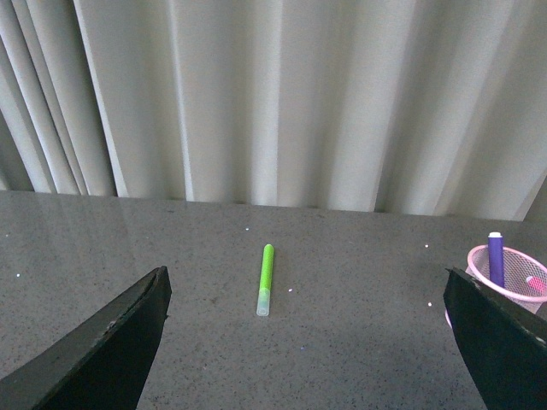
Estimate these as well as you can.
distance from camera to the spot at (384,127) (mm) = 573
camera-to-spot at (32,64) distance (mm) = 532
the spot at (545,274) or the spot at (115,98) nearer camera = spot at (545,274)
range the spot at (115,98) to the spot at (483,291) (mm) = 602
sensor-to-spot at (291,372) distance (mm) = 369
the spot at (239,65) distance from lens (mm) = 558
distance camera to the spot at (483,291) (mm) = 87
